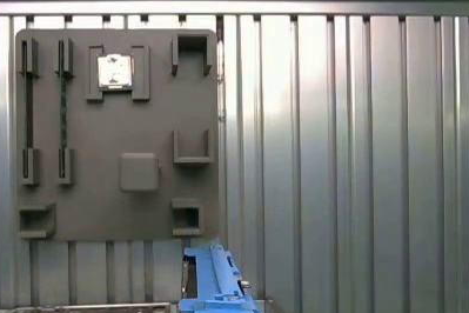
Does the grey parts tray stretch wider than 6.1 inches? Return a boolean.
true

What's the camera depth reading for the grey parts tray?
approx. 19 inches

